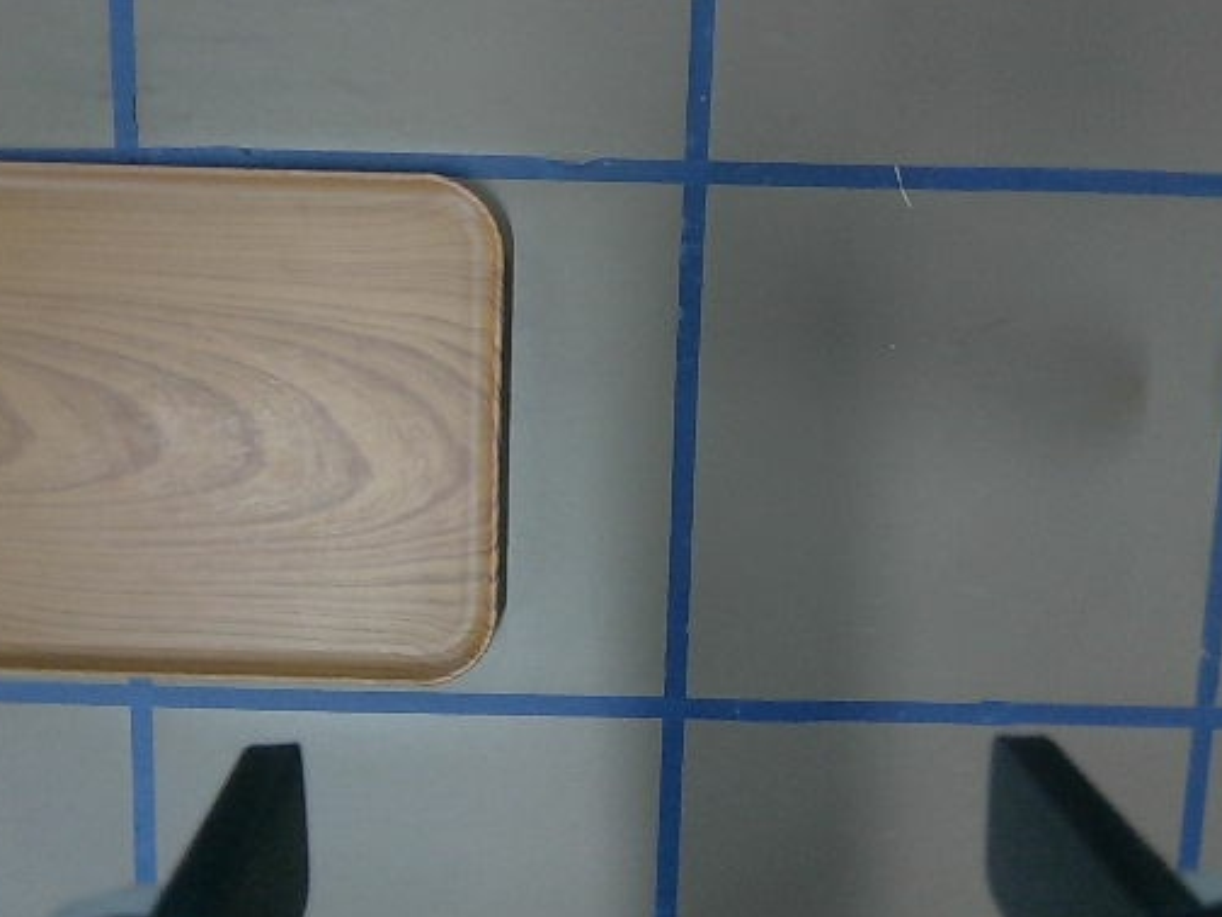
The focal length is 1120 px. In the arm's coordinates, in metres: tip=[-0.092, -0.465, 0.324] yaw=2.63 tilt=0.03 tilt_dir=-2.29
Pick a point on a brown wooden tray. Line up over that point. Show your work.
Brown wooden tray: at (127, 420)
Spot straight below the gripper: (582, 432)
Error right in the picture ≈ -0.199 m
Error up in the picture ≈ 0.010 m
Picture right, in the arm's axes = (cos(yaw), sin(yaw)) = (cos(2.63), sin(2.63)) = (-0.872, 0.490)
Picture up, in the arm's axes = (-sin(yaw), cos(yaw)) = (-0.490, -0.872)
Move = error right × picture right + error up × picture up = -0.199 × (-0.872, 0.490) + 0.010 × (-0.490, -0.872) = (0.169, -0.106) m
New position = tip + move = (-0.092, -0.465) + (0.169, -0.106) = (0.077, -0.571) m
Length of the move = √(0.169² + (-0.106)²) = 0.199 m
Lined up to begin with (within 0.02 m)? 0.199 ≥ 0.02, so no
